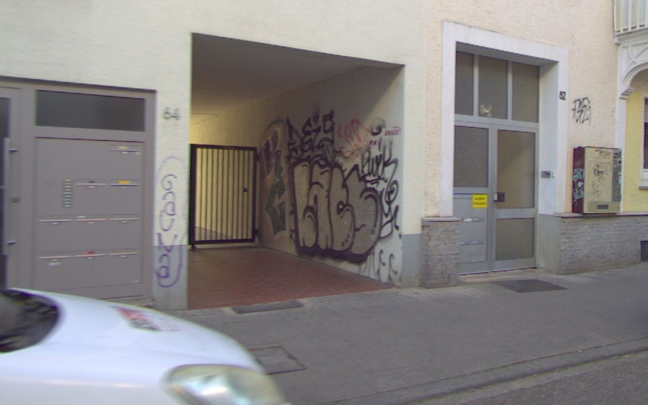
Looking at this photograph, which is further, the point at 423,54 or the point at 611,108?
the point at 611,108

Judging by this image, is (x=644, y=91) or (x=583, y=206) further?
(x=644, y=91)

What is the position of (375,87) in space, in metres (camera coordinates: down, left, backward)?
(-1.55, -0.72, -7.48)

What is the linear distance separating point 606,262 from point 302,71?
5922 millimetres

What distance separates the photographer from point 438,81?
723cm

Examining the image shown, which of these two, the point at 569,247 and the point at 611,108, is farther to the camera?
the point at 611,108

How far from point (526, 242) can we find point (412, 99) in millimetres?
3472

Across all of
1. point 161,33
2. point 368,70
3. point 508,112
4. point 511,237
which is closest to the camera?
point 161,33

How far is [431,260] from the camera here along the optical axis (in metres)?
7.17

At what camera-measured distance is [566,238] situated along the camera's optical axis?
8455 millimetres

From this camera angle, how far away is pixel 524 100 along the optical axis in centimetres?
877

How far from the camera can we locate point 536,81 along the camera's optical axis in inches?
339

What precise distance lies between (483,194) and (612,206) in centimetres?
244

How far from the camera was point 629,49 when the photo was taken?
29.2ft

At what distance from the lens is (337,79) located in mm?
8384

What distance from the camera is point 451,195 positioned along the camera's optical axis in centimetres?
782

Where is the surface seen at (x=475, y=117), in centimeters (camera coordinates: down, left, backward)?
(-122, -229, -798)

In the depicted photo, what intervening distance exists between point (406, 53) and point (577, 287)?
3897 millimetres

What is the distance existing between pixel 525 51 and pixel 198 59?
488cm

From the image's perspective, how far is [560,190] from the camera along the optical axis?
28.0ft

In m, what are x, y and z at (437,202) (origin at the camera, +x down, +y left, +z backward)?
(0.00, -1.56, -7.32)

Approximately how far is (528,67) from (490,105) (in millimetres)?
1118

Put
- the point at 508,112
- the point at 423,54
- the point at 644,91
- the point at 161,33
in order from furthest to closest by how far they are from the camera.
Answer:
the point at 644,91, the point at 508,112, the point at 423,54, the point at 161,33
